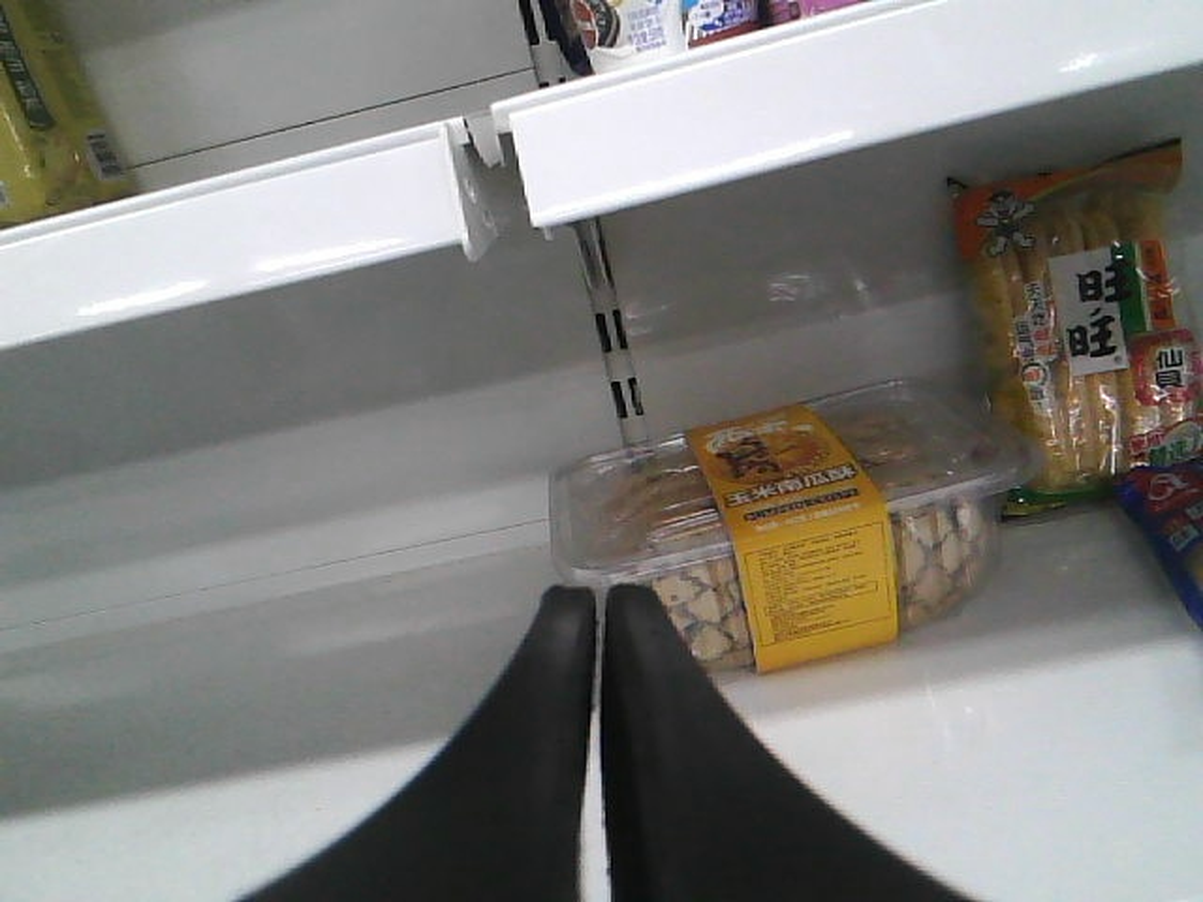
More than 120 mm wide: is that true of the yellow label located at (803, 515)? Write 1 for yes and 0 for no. 0
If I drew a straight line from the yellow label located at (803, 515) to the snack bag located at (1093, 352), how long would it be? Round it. 25 cm
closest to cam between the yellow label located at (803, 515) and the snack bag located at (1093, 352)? The yellow label
